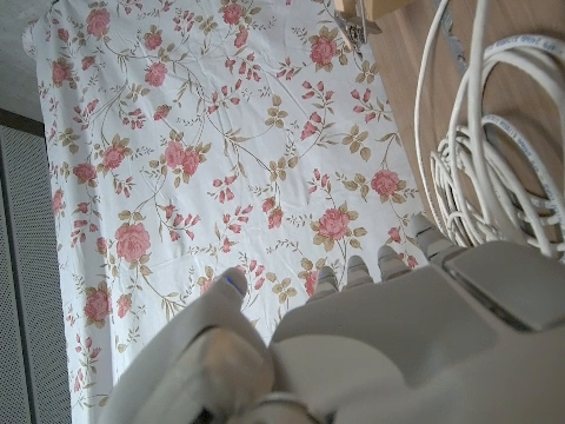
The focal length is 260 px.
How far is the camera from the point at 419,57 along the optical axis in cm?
30.0

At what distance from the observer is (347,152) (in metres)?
0.506

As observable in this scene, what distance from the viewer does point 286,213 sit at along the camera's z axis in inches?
20.62

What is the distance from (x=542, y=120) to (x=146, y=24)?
0.857m

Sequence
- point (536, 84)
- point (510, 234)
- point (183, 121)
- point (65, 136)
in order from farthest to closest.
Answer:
point (65, 136), point (183, 121), point (510, 234), point (536, 84)

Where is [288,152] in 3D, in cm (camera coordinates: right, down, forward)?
(1.6, -11.2, 54.2)

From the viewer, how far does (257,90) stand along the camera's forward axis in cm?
58.5

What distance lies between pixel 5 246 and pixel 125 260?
102.6 centimetres

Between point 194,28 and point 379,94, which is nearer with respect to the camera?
point 379,94

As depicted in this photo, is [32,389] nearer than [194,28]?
No

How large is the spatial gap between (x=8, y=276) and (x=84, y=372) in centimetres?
92.0

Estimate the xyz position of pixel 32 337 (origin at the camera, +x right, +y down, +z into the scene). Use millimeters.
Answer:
(-1035, 482, 1159)

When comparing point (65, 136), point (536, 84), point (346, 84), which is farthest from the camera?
point (65, 136)

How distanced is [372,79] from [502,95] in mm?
368

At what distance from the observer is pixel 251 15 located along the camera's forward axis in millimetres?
617

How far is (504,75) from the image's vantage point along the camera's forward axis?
0.172 m

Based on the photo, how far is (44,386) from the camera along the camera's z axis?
3.719 ft

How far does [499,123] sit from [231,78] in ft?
1.845

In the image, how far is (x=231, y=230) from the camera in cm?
55.3

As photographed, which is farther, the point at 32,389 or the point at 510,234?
the point at 32,389

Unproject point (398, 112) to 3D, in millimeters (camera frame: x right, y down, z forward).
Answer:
(205, -160, 448)

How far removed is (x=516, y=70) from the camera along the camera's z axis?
160 millimetres

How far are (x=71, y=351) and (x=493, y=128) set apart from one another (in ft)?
2.777
